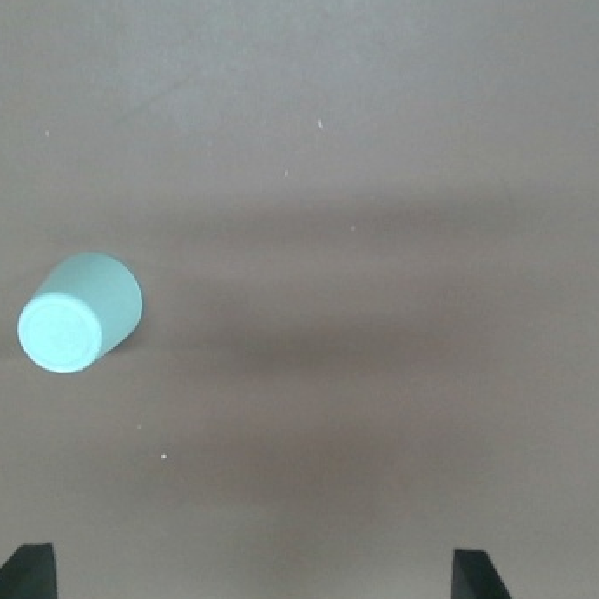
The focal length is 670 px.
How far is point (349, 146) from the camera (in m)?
0.491
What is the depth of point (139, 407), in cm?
55.4
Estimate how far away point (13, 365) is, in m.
0.541
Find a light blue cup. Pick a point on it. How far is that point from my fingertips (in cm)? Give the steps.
Where the fingertips would meet: pixel (260, 565), depth ≈ 16.4 cm
Light blue cup: pixel (85, 308), depth ≈ 44.1 cm
Forward = object depth - fingertip depth = 44.1 - 16.4 = 27.7 cm
Right of the fingertips ≈ -13.3 cm
Down from the fingertips ≈ -6.8 cm
Total distance = √(forward² + right² + down²) = √(27.7² + (-13.3)² + (-6.8)²) = 31.5 cm
